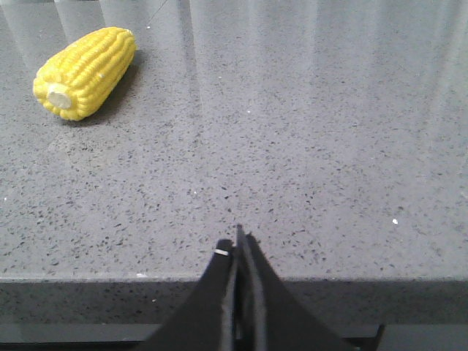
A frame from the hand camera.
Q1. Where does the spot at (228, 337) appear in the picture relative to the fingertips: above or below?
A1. The spot at (228, 337) appears below the fingertips in the picture.

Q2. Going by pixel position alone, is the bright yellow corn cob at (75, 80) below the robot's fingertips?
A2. No.

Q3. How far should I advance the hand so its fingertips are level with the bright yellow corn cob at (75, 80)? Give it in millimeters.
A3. 175 mm forward.

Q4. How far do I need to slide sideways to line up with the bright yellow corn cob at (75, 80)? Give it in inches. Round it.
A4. About 5 in left.

